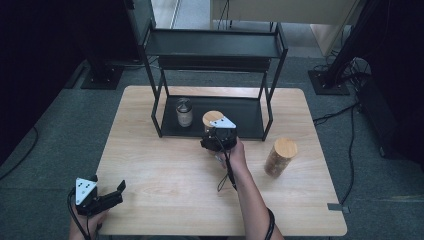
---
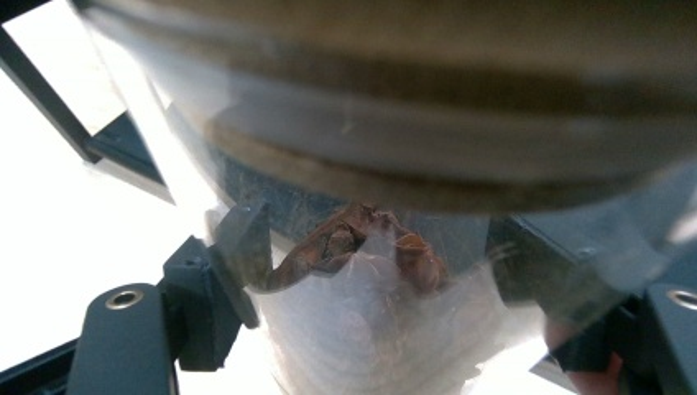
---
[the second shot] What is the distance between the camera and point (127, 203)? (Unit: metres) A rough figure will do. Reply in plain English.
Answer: The photo places point (127, 203) at a depth of 0.20 meters.
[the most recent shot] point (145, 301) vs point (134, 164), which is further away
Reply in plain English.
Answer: Between point (145, 301) and point (134, 164), the object deeper in the scene is point (134, 164).
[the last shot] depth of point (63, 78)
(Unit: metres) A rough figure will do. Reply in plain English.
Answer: Seen from the camera, point (63, 78) lies at a depth of 0.27 meters.
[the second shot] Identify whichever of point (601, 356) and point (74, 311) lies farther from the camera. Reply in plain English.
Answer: For point (601, 356) versus point (74, 311), the deeper object is point (74, 311).
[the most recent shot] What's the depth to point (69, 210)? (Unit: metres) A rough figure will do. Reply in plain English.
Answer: Point (69, 210) has a depth from the camera of 0.20 meters.
